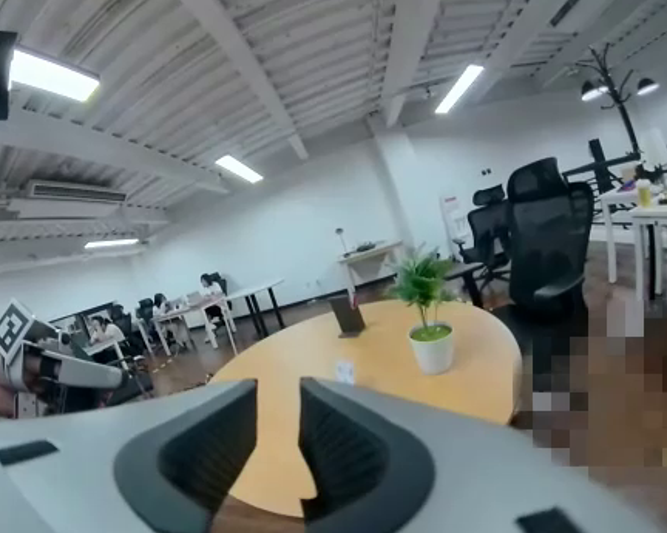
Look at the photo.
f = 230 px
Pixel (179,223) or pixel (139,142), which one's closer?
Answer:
pixel (139,142)
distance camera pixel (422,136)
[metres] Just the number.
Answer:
4.13
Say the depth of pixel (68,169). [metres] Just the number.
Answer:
1.54
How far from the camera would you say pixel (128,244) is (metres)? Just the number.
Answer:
4.21
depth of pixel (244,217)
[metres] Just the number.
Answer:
4.43
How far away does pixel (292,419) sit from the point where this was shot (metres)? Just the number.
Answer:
0.50
